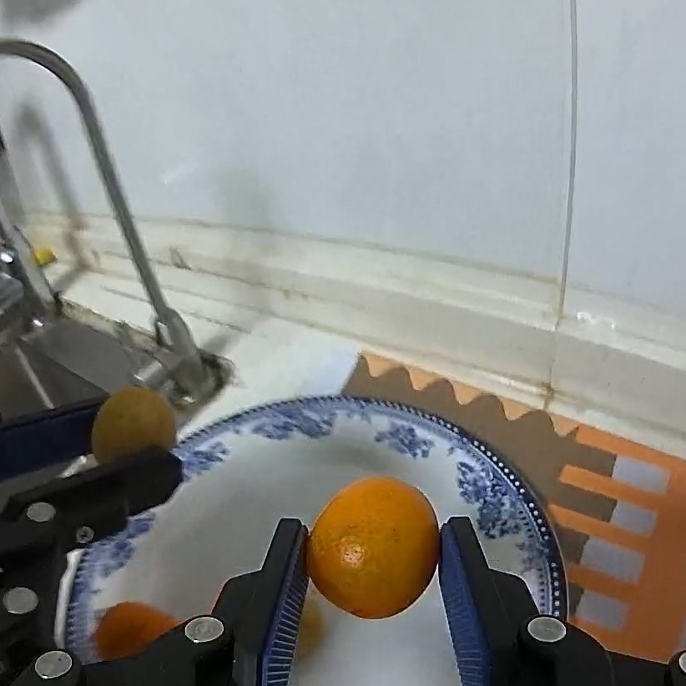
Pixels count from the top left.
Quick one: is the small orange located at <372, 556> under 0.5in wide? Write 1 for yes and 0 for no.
0

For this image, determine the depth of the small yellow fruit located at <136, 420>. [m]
I'd estimate 0.144m.

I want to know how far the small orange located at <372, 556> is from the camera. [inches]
Its depth is about 4.2in.

